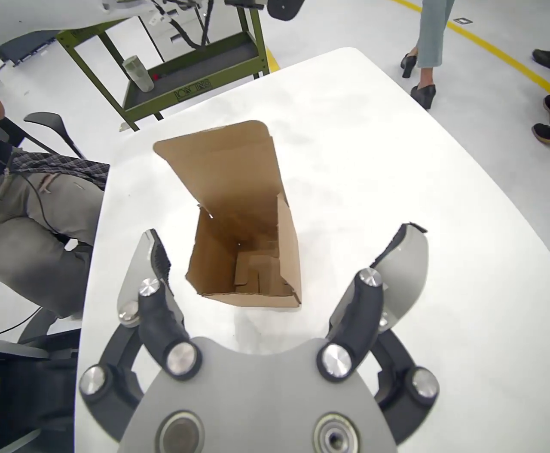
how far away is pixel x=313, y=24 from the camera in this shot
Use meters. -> About 1.702 meters.
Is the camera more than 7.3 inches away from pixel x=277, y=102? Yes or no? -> Yes.
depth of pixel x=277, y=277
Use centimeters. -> About 25.1 centimeters.
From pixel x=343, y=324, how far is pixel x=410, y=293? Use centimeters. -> About 2.9 centimeters.
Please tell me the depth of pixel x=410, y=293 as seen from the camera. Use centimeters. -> About 7.2 centimeters.
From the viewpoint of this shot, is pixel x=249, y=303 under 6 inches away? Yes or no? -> No.
